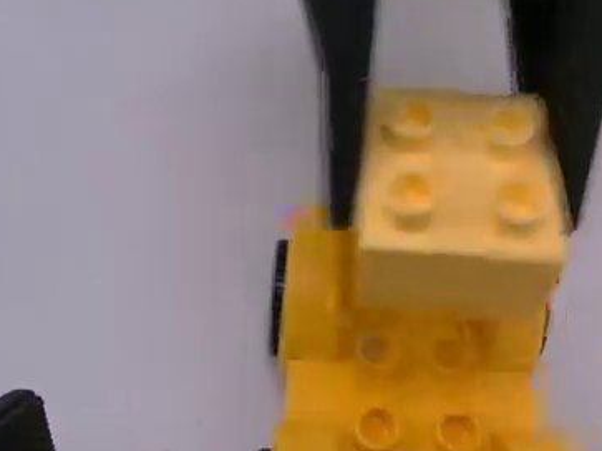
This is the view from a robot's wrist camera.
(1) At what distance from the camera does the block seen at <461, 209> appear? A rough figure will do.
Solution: Approx. 4 inches
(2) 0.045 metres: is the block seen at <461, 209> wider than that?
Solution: No
